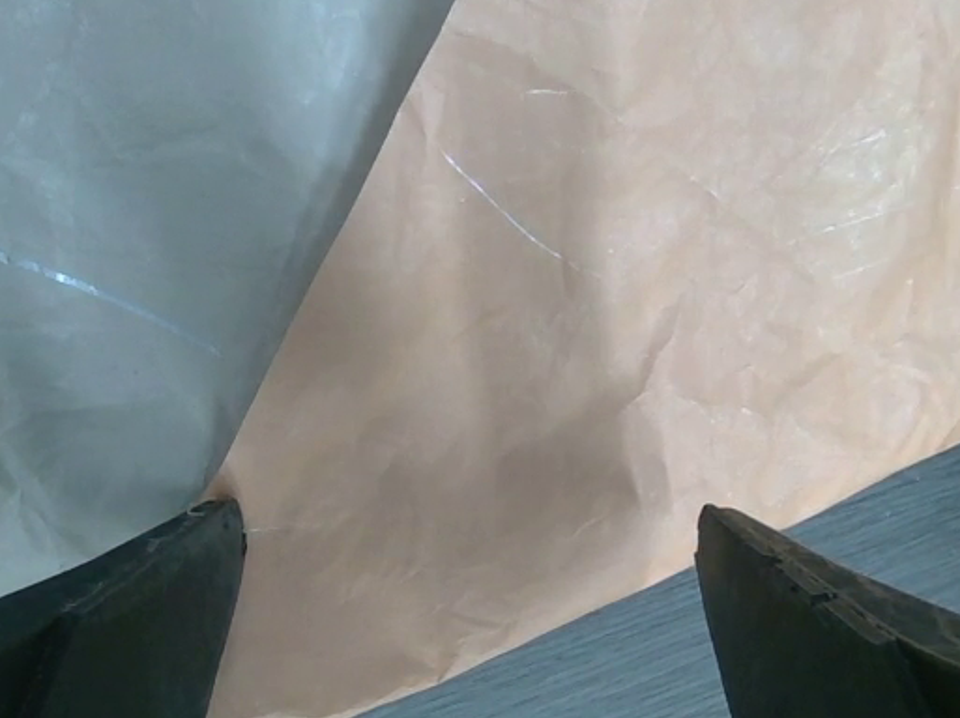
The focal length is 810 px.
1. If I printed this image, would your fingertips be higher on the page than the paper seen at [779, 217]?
no
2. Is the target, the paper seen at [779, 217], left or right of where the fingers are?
right
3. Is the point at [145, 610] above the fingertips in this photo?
no
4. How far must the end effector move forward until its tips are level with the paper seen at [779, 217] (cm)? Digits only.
6.2
